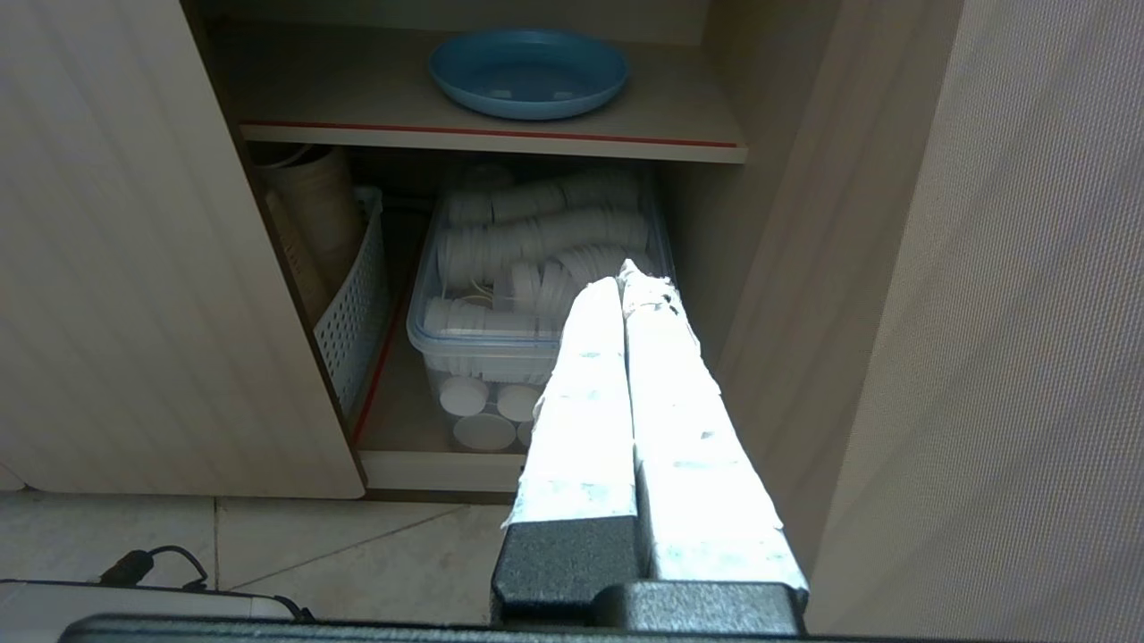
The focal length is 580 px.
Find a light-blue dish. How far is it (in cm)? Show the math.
Location: (525, 74)
Endpoints: (433, 75), (626, 75)
Apparent span = 626 − 433 = 193 px
Actual span ≈ 19.3 cm
Depth = focal length × actual span / apparent span = 580 × 19.3 / 193 = 58.0 cm
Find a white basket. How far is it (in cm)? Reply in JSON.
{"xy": [351, 324], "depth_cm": 74.0}
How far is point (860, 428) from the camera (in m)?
0.350
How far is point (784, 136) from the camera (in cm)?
44.5
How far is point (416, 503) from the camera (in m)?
0.788
